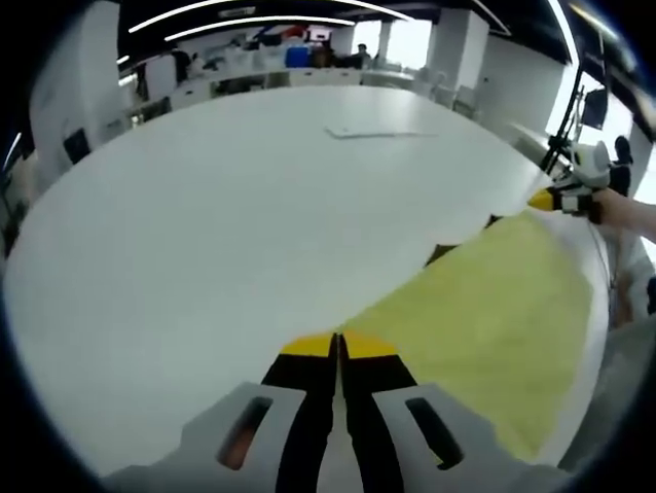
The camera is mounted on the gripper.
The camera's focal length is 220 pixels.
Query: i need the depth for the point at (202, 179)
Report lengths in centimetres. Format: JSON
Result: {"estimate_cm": 24.7}
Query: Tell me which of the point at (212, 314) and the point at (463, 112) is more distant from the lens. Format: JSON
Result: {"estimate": "point at (463, 112)"}
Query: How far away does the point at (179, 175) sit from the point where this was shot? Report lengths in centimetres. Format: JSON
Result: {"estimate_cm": 25.6}
